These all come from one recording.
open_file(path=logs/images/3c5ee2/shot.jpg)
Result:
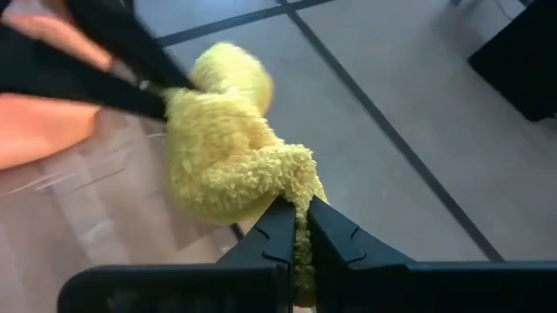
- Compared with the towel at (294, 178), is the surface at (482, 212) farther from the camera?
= yes
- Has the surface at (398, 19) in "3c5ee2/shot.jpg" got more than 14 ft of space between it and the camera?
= no
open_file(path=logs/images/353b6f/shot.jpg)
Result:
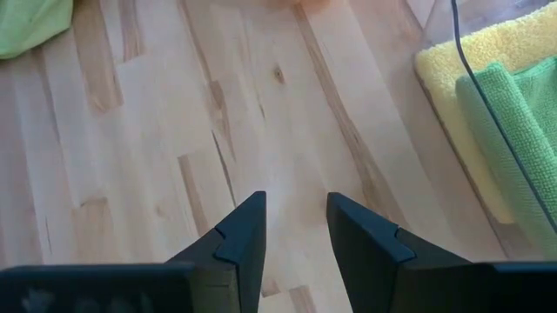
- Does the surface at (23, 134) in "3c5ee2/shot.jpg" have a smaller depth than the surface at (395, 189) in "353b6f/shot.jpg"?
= no
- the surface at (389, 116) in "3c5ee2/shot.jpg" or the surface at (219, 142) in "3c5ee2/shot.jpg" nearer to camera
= surface at (219, 142) in "3c5ee2/shot.jpg"
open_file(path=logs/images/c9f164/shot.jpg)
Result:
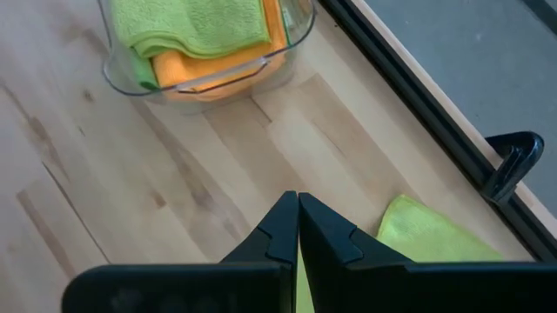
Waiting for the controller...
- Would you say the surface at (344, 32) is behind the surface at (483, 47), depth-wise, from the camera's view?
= no
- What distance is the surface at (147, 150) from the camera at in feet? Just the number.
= 1.0
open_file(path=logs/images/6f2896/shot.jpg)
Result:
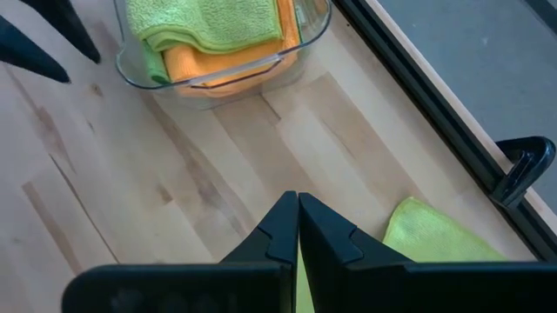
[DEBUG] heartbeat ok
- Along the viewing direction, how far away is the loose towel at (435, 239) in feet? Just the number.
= 0.9
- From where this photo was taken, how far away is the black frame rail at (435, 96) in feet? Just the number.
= 0.9
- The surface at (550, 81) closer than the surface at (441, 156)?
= no
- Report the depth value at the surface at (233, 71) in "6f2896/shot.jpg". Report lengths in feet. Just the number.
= 0.8
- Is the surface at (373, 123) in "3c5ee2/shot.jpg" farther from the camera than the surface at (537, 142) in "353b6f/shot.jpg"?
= yes
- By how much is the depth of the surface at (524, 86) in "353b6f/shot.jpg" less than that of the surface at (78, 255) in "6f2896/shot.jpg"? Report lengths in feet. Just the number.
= 0.3
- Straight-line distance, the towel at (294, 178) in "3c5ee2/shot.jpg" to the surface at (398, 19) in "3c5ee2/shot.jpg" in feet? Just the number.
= 7.8
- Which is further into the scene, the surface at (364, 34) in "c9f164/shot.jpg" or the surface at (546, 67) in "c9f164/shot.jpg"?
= surface at (546, 67) in "c9f164/shot.jpg"
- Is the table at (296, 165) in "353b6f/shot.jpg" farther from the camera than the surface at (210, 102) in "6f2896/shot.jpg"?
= no
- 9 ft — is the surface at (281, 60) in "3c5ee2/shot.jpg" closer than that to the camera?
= yes
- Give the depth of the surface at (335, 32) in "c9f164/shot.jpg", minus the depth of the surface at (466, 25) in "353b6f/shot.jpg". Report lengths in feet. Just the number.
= 0.2
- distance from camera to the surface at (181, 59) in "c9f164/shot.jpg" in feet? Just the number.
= 0.8
